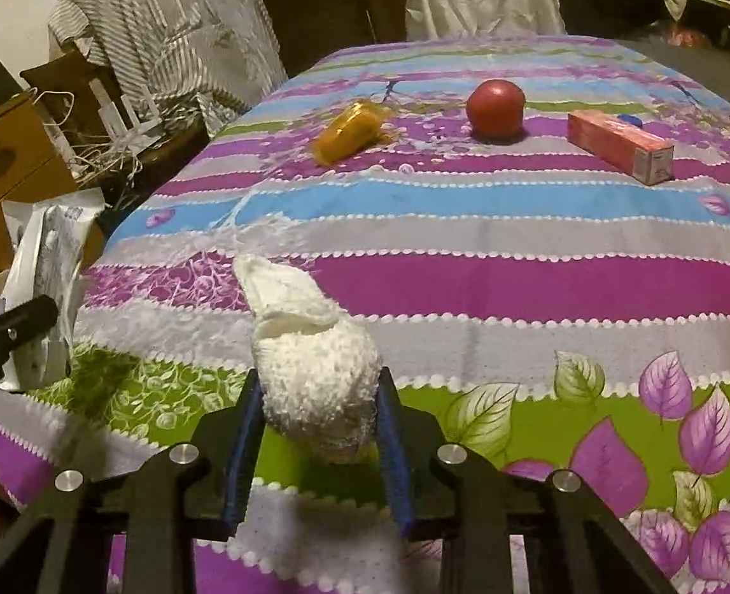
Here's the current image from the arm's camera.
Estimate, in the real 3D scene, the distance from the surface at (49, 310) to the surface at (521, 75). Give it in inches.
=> About 31.1in
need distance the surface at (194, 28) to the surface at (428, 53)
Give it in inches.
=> About 40.4in
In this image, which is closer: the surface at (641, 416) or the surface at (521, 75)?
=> The surface at (641, 416)
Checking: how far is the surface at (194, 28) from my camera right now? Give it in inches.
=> About 47.4in
